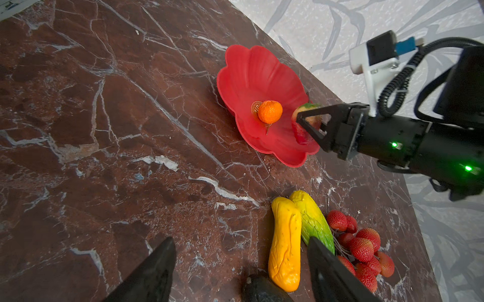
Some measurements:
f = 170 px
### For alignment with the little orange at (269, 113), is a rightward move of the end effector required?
yes

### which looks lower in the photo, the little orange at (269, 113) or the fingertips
the fingertips

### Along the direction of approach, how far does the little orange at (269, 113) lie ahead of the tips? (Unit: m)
0.265 m

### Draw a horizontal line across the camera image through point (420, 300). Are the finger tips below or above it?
above

